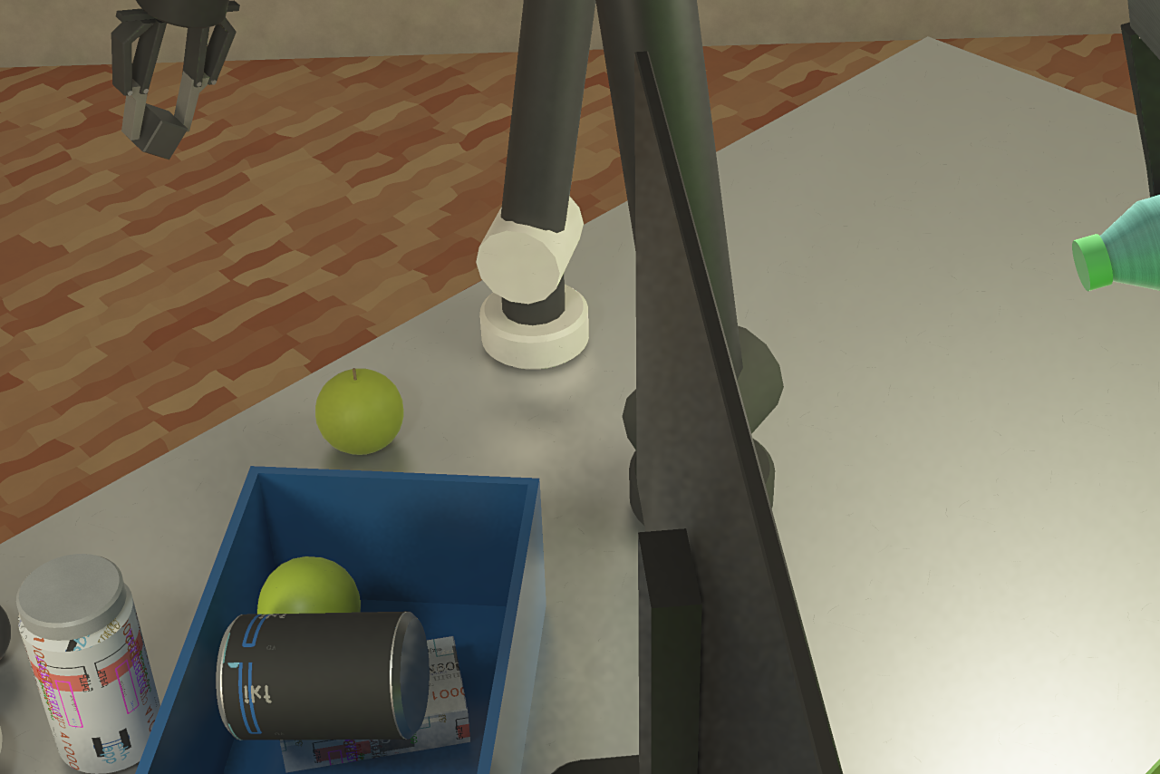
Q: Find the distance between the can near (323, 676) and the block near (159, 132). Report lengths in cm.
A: 63.1 cm
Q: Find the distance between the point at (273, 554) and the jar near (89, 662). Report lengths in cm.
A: 19.2 cm
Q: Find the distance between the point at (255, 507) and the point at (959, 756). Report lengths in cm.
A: 49.7 cm
